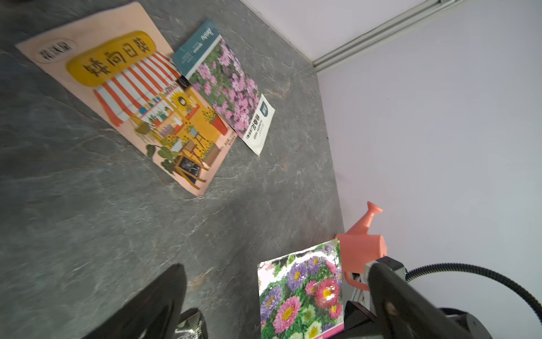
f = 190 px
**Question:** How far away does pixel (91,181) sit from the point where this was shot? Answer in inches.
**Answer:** 6.0 in

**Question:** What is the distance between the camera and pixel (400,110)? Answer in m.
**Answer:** 0.574 m

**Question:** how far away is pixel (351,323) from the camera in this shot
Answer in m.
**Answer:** 0.245 m

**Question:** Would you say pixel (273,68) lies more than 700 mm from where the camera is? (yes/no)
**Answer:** No

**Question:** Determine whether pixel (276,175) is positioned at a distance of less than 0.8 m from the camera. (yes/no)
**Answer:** Yes

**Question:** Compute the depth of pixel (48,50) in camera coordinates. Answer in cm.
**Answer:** 14.5 cm

